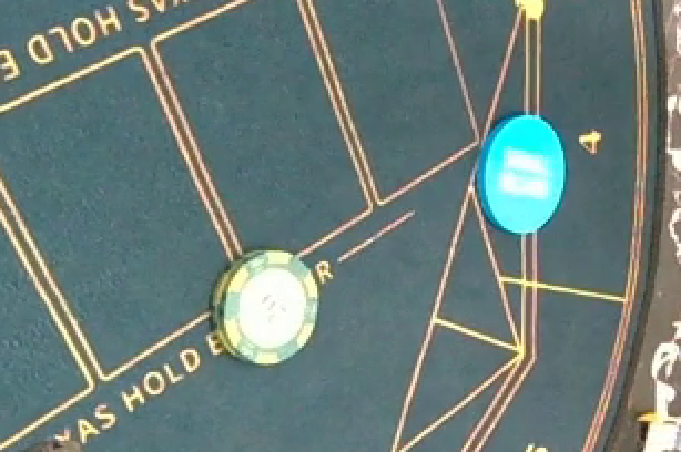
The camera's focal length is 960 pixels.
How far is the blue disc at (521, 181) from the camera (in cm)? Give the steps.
Real size ≈ 4.9 cm
Edge pixels: (521, 116), (521, 233)
Size in pixels = 233 − 116 = 117 px
Depth = focal length × real size / size in pixels = 960 × 4.9 / 117 = 40.2 cm
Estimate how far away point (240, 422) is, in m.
0.346
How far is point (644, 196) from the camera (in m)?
0.477
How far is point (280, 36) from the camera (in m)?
0.328
